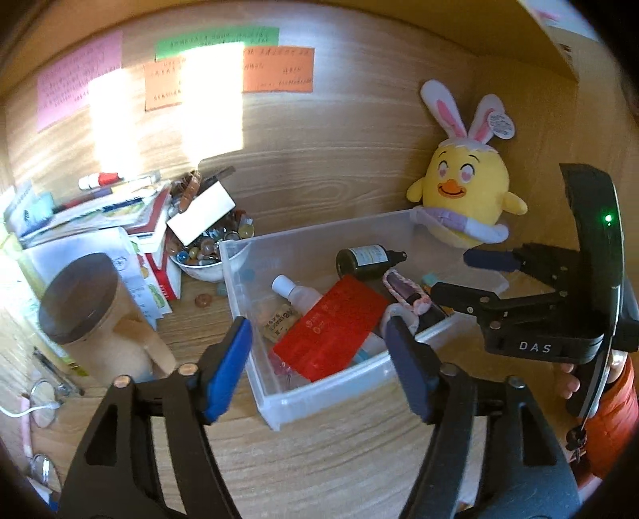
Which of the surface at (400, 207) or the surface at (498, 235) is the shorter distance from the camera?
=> The surface at (498, 235)
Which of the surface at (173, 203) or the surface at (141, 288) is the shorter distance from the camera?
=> The surface at (141, 288)
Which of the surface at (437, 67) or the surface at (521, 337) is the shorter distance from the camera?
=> The surface at (521, 337)
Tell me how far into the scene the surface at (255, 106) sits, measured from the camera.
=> 9.8 inches
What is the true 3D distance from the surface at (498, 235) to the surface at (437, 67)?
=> 11.3 inches
